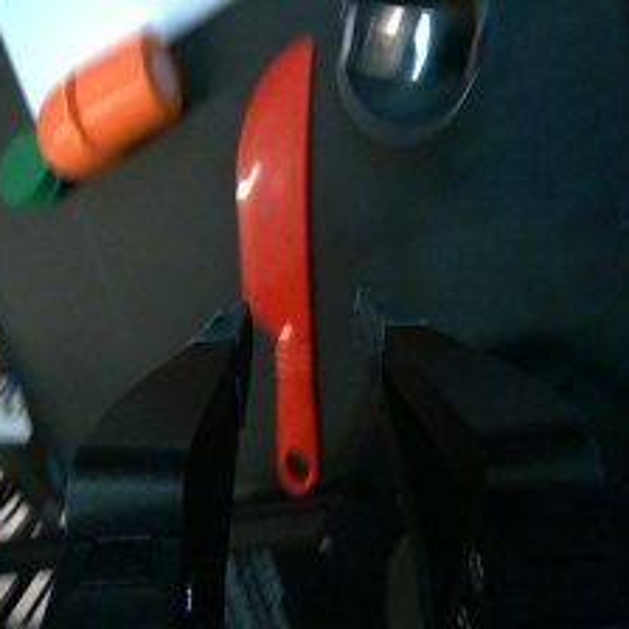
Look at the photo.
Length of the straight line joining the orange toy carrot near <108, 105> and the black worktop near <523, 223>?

Approximately 0.20 m.

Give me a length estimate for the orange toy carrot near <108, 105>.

Approximately 0.08 m.

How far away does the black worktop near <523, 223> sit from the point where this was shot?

Approximately 0.20 m.

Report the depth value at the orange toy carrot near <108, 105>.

Approximately 0.20 m.

